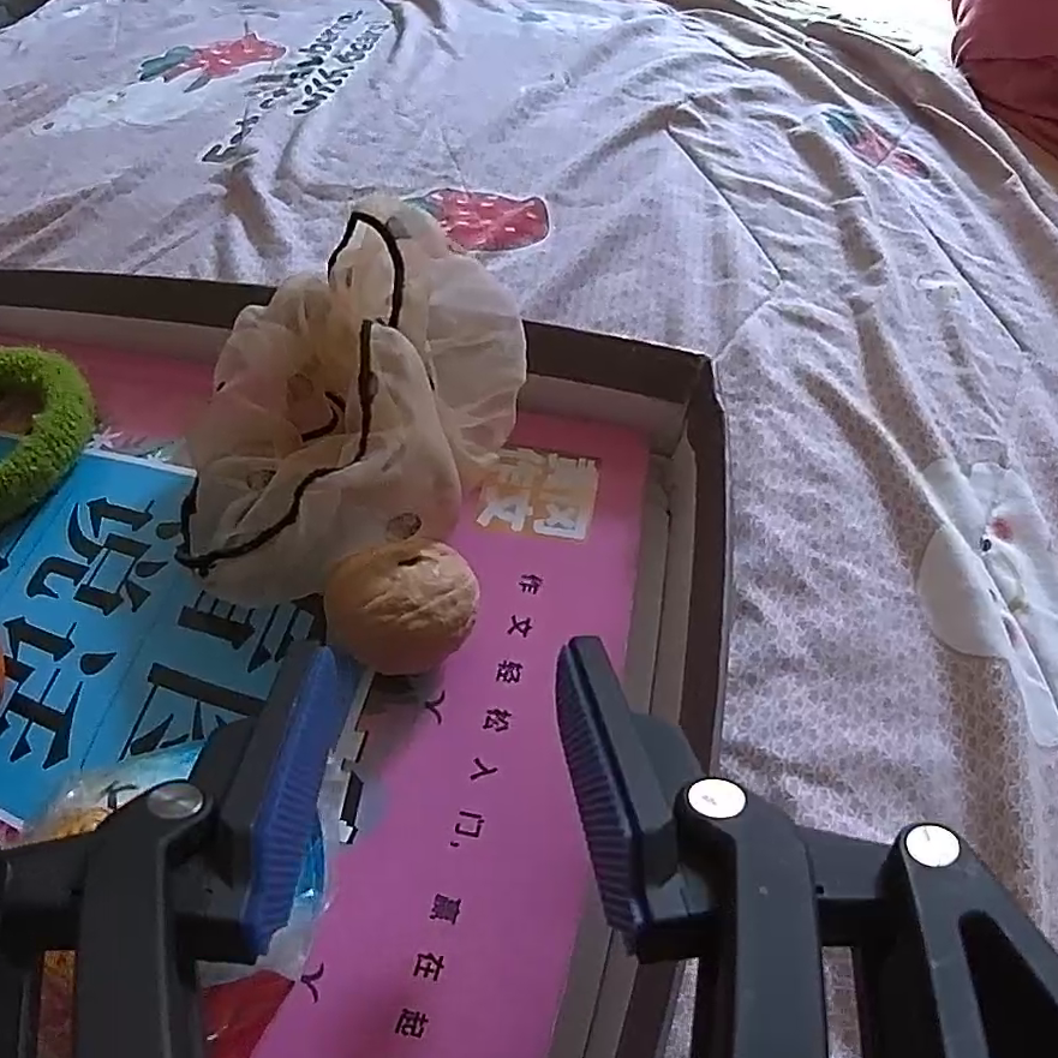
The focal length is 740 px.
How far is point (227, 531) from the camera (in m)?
0.17
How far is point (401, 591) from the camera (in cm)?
15.5
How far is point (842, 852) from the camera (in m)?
0.07
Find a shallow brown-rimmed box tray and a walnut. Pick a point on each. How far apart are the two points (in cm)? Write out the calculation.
Shallow brown-rimmed box tray: at (700, 496), depth ≈ 18.3 cm
Walnut: at (402, 607), depth ≈ 15.4 cm
Offset in the image plane ≈ 7.8 cm
Depth offset = 18.3 − 15.4 = 2.9 cm
Straight-line distance = √(offset in the image plane² + depth offset²) = √(7.8² + 2.9²) = 8.3 cm
